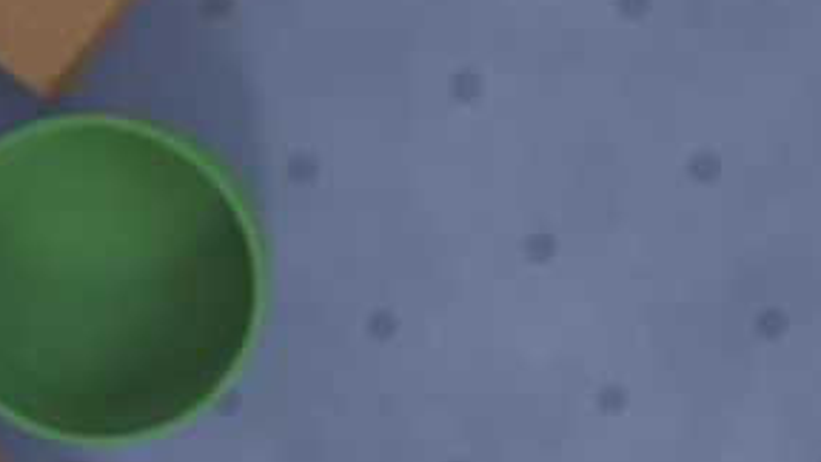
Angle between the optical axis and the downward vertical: 10 deg
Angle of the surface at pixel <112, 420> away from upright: 0 deg
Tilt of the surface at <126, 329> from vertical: 90 deg
